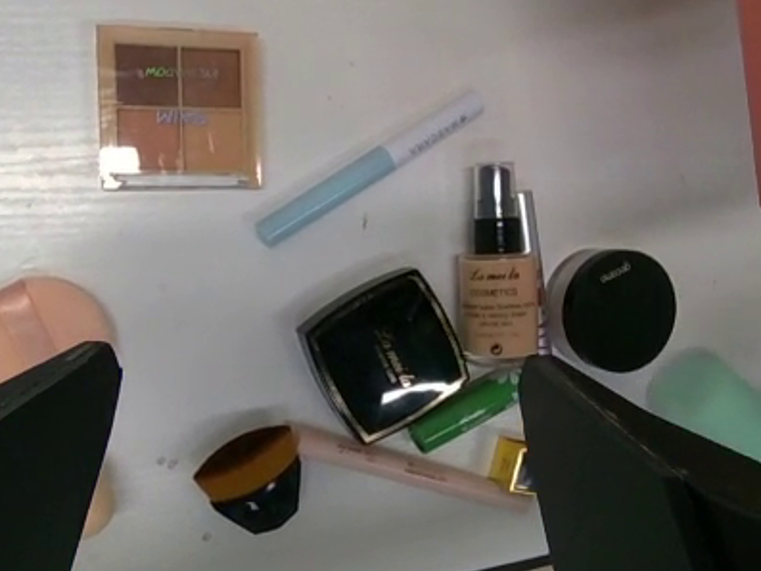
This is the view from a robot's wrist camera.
Horizontal side of the square black compact @ (386,357) where the fingertips appear: left
The side of the image the square black compact @ (386,357) must move toward to reach the foundation bottle @ (501,305) is the right.
Direction to move the gripper sideways, toward the green tube @ (491,395): right.
The way the green tube @ (491,395) must go, vertically in the frame, to land at the foundation bottle @ (501,305) is up.
